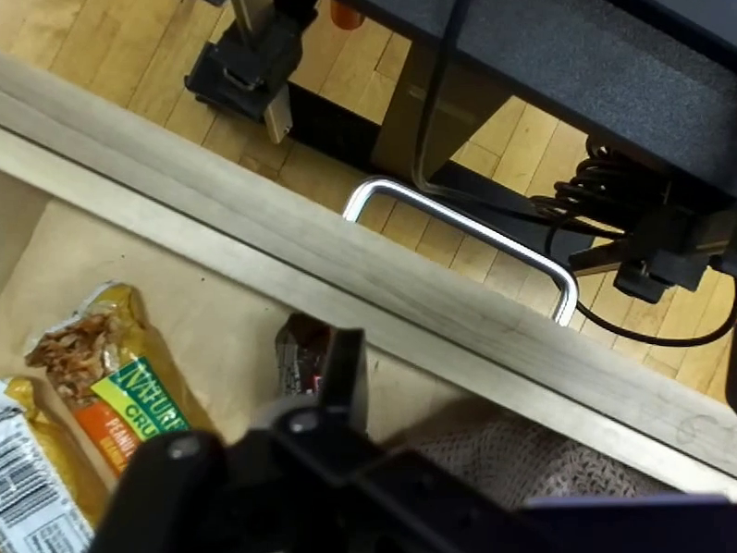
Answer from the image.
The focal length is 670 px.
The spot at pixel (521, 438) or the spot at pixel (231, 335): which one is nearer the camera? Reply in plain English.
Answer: The spot at pixel (521, 438), it seems.
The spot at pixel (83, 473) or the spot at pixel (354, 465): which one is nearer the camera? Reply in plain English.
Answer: The spot at pixel (354, 465), it seems.
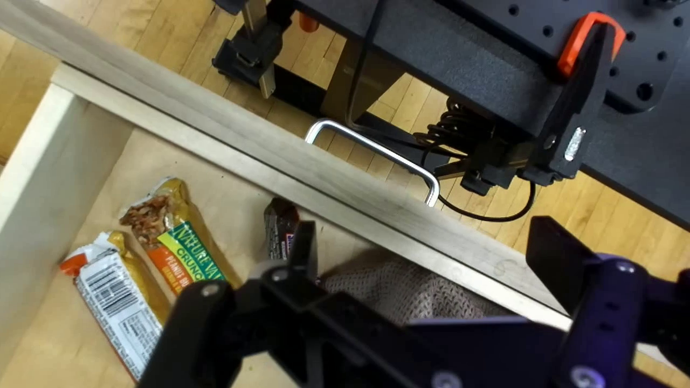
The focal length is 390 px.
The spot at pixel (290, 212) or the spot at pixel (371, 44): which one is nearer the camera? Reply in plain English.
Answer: The spot at pixel (371, 44), it seems.
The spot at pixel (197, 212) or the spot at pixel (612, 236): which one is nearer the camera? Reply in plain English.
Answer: The spot at pixel (197, 212), it seems.
